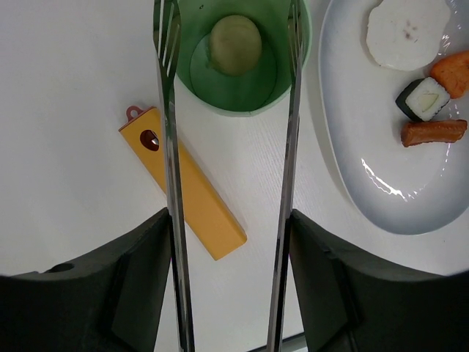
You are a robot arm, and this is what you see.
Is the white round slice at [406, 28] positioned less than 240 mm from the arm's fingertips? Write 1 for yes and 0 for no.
0

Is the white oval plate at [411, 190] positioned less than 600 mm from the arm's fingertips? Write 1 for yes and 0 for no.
1

